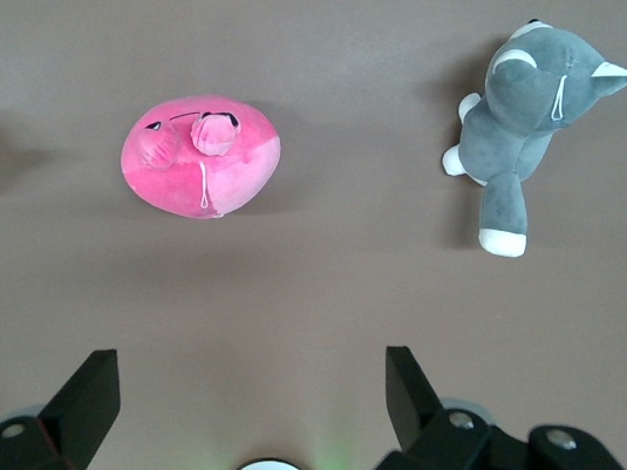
What left/right and up/down correction puts the plush near (200,154) dead ahead of the jaws (cm)?

left 7.2 cm, up 6.1 cm

how far in front of the tool tip is the plush near (200,154), along the approach
In cm, please.

approx. 32.3 cm

